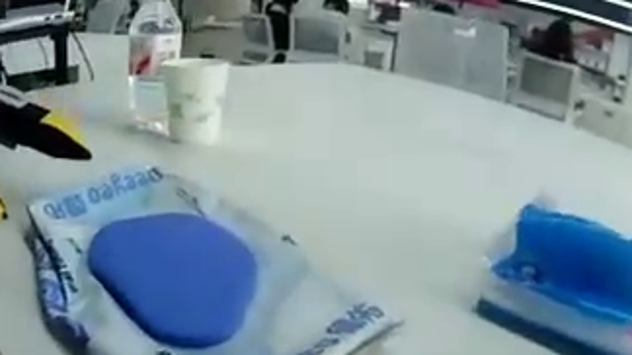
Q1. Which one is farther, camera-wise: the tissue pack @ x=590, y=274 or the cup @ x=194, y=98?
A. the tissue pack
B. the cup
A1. B

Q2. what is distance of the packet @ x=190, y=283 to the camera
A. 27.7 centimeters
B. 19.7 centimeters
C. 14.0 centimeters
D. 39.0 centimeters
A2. B

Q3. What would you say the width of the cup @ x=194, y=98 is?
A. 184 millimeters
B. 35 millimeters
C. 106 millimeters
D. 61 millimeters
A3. D

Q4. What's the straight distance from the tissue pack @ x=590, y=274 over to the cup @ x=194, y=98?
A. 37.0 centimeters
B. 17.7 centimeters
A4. A

